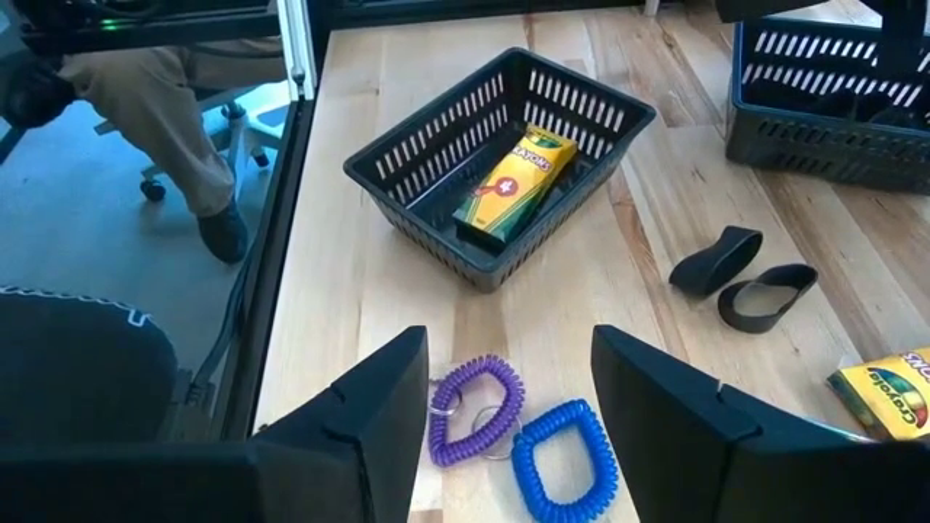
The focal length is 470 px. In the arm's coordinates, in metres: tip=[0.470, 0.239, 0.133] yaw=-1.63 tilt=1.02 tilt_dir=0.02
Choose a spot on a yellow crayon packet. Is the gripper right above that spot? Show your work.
Yellow crayon packet: pixel (509, 179)
Spot straight below the gripper: (532, 474)
Offset right in the picture ≈ -0.003 m
Offset up in the picture ≈ 0.173 m
Picture right, in the arm's axes = (cos(yaw), sin(yaw)) = (cos(-1.63), sin(-1.63)) = (-0.059, -0.998)
Picture up, in the arm's axes = (-sin(yaw), cos(yaw)) = (0.998, -0.059)
Move = offset right × picture right + offset up × picture up = -0.003 × (-0.059, -0.998) + 0.173 × (0.998, -0.059) = (0.173, -0.007) m
Goal = tip + move = (0.470, 0.239) + (0.173, -0.007) = (0.643, 0.232) m
Distance to move = √(0.173² + (-0.007)²) = 0.173 m
Lined up (within 0.02 m)? 0.173 ≥ 0.02, so no
